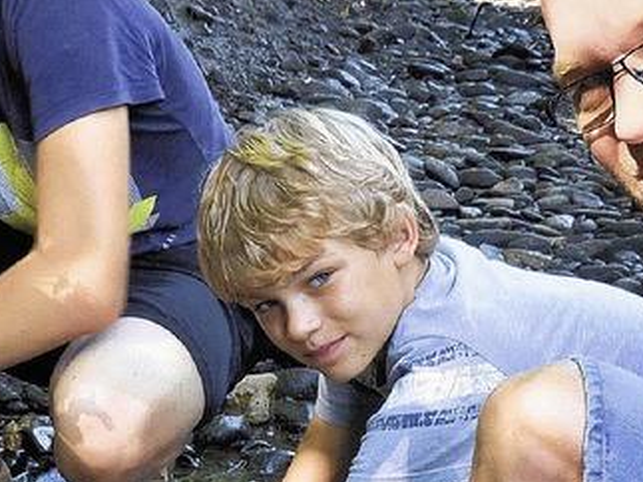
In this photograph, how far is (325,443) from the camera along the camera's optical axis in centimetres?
293

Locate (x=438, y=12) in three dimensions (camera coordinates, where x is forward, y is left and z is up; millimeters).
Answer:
(9613, -598, 1160)

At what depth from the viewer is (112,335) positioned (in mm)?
3151

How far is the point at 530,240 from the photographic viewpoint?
18.0 ft

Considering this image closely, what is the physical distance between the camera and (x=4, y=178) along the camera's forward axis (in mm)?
3272

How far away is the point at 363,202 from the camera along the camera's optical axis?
2726mm

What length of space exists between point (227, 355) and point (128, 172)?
1.47ft

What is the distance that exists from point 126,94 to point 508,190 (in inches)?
132

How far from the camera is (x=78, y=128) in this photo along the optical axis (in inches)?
116

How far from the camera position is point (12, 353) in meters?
2.99

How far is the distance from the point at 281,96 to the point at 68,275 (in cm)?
412

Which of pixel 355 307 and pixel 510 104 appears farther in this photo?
pixel 510 104

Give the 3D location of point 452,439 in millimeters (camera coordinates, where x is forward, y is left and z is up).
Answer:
(2620, -183, -276)

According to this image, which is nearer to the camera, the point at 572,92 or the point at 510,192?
the point at 572,92

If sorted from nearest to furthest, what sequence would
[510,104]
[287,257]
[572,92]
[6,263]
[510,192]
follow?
[572,92]
[287,257]
[6,263]
[510,192]
[510,104]

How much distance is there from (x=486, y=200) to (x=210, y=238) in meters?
3.38

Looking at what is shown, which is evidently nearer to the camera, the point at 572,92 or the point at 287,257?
the point at 572,92

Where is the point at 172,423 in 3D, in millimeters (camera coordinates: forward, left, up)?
(3166, 251, -307)

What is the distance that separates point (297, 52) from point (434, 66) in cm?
81

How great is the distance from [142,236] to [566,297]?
2.92 feet

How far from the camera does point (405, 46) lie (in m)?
8.68

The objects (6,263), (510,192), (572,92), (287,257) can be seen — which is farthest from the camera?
(510,192)

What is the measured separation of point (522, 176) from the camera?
650 cm
